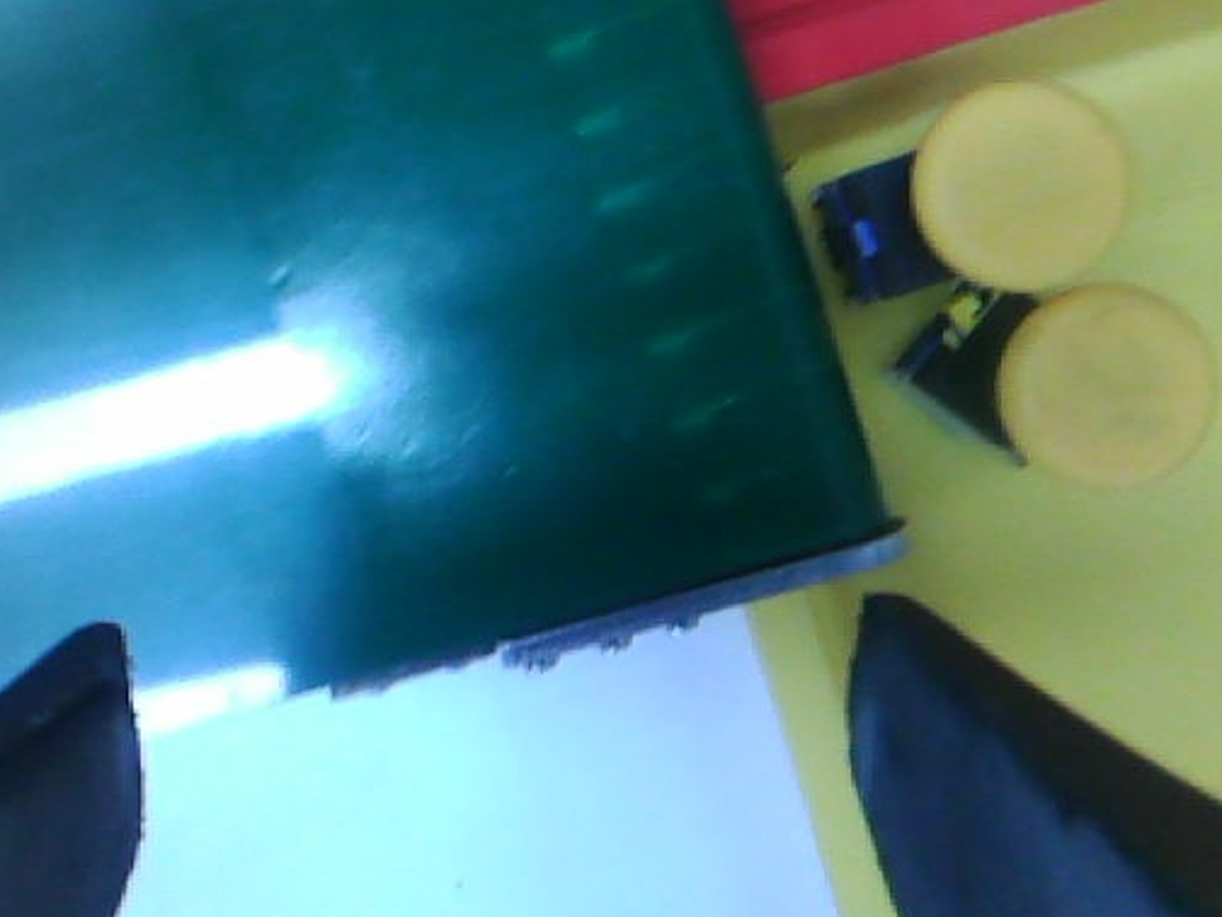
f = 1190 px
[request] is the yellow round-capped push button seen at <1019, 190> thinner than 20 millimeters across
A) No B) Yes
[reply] A
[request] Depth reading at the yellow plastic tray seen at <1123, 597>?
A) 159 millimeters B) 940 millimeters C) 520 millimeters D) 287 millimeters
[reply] D
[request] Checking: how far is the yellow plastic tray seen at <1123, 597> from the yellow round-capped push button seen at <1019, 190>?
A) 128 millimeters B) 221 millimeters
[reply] A
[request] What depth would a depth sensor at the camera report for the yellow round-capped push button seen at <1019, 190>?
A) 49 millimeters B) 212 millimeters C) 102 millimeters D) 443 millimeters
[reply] B
